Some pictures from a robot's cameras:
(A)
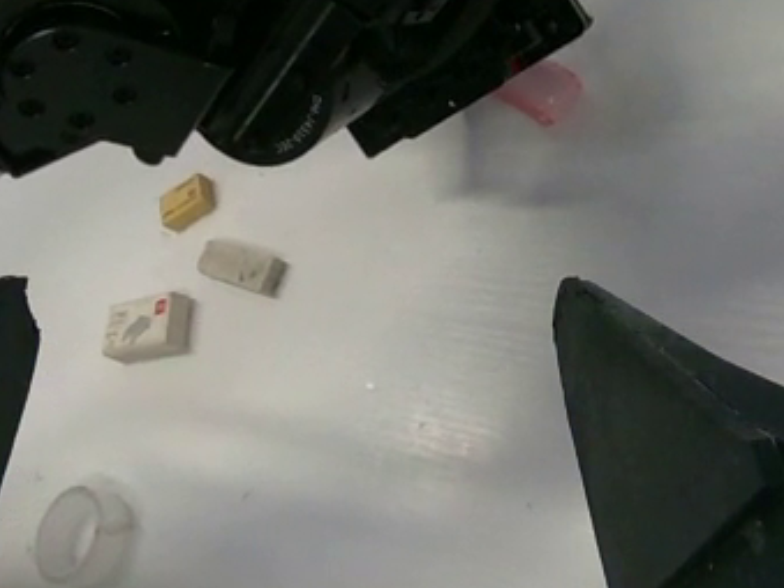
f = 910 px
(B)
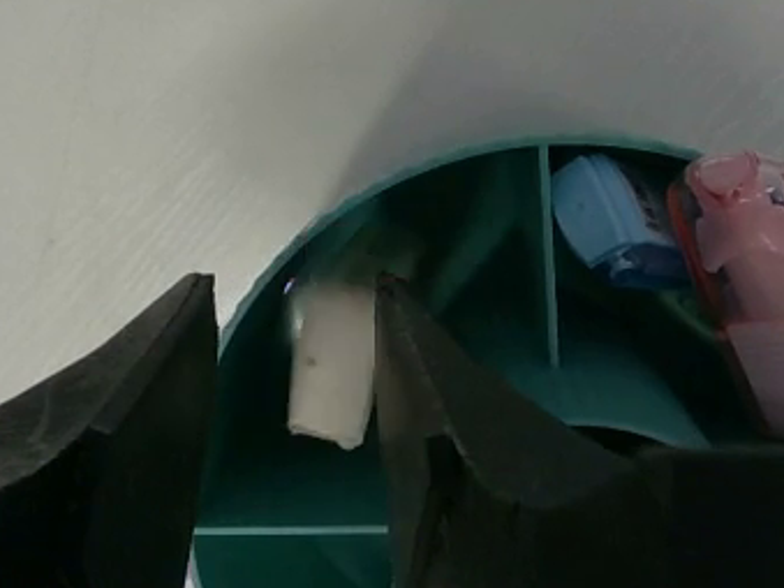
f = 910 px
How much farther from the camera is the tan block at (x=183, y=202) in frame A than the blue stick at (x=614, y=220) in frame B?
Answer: 37.3 cm
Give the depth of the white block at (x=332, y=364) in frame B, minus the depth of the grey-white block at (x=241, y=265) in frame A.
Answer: -30.8 cm
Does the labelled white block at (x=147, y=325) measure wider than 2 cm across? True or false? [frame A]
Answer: True
